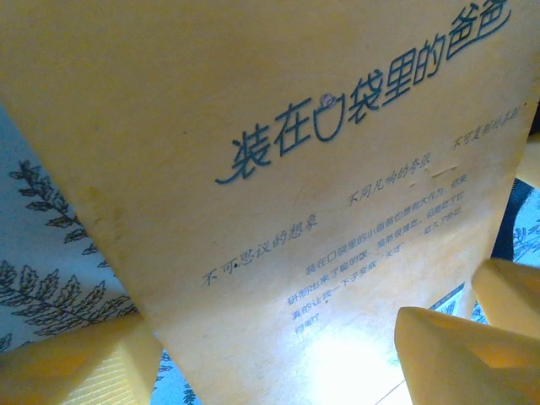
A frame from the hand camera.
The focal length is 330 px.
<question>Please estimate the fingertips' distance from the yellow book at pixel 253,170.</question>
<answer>4.9 cm away.</answer>
